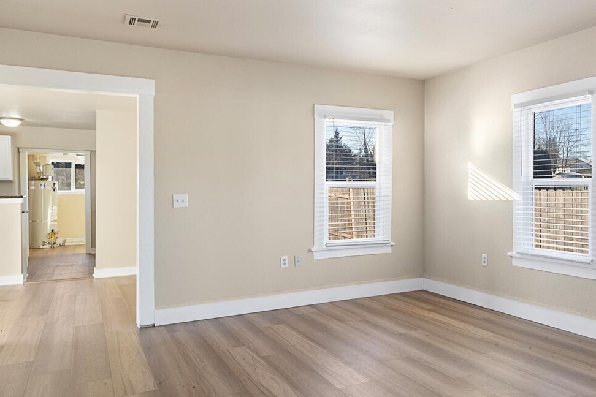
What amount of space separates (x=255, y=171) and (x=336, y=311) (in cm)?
166

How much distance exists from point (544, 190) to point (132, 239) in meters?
6.11

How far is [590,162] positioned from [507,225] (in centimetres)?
107

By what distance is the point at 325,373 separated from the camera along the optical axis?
340 cm

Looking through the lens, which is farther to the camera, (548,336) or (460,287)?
(460,287)

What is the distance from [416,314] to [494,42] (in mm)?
2671

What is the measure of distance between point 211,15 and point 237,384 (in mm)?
2663

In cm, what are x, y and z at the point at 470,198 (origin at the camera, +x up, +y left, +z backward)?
(0, -188, -527)

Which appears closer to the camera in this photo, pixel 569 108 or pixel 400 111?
pixel 569 108

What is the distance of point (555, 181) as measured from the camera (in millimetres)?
4231

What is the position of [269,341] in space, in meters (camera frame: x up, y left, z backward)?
(-1.18, 0.21, -4.21)

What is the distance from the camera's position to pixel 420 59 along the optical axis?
16.5 feet

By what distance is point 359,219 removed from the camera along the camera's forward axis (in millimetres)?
5824

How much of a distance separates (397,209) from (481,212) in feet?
3.67

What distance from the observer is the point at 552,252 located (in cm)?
430

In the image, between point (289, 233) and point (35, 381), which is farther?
point (289, 233)

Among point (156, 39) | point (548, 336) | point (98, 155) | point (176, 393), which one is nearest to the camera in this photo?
point (176, 393)

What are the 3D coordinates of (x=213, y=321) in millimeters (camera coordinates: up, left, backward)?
(-1181, 778, -4963)

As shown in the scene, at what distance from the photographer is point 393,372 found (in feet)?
11.0

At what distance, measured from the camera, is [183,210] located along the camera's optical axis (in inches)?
198

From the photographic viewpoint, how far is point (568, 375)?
3071mm

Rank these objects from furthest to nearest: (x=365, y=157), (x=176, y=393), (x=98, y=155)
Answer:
(x=98, y=155) > (x=365, y=157) > (x=176, y=393)

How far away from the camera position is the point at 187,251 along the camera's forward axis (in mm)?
5036
